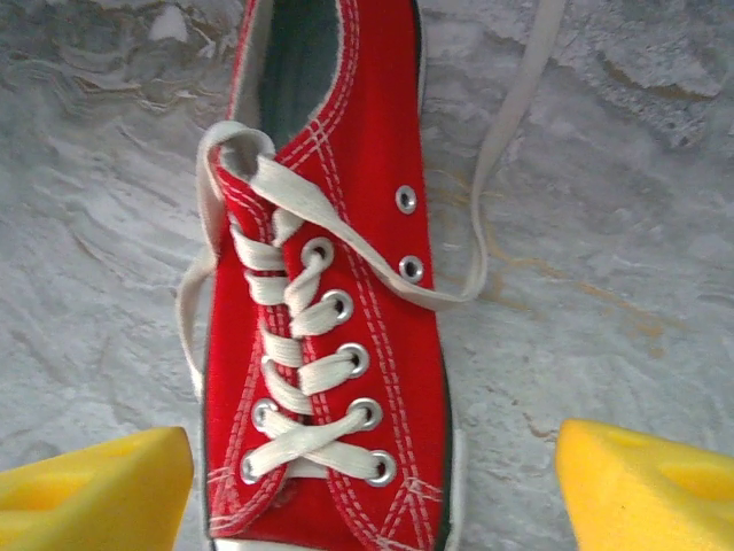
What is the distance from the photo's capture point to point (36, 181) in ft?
0.737

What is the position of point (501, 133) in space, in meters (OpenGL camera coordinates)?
(0.049, 0.052, -0.165)

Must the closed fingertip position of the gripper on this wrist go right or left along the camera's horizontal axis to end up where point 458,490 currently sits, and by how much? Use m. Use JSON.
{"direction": "right", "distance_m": 0.030}

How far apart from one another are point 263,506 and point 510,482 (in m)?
0.083

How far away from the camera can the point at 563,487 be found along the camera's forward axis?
0.093m

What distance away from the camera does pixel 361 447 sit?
0.129 m

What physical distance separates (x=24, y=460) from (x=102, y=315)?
0.261 feet

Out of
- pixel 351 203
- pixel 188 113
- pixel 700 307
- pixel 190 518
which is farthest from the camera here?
pixel 188 113

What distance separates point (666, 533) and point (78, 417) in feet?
0.746

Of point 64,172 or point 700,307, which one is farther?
point 64,172

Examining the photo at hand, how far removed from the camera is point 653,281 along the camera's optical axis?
14.7cm

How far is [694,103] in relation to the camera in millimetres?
148

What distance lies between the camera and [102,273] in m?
0.208

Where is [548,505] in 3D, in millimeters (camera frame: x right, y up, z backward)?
(60, -77, -149)

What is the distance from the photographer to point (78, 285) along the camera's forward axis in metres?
0.211

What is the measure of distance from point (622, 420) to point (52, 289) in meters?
0.250

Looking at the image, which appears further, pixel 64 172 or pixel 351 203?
pixel 64 172

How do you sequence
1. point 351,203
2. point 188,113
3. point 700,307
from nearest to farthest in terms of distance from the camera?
1. point 351,203
2. point 700,307
3. point 188,113

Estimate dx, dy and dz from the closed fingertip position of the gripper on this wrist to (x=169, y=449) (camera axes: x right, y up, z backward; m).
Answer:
(-0.040, 0.002, 0.007)

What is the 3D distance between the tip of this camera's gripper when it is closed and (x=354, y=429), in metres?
0.035

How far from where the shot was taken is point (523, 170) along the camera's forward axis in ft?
0.529

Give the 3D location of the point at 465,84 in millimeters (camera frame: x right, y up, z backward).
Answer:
(37, 73, -170)

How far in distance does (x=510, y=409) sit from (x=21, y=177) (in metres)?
0.258

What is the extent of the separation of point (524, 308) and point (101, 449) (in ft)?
0.426

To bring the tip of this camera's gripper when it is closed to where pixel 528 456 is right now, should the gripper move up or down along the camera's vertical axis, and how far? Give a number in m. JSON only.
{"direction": "down", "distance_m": 0.026}

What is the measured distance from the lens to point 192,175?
200mm

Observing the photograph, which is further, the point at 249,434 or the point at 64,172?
the point at 64,172
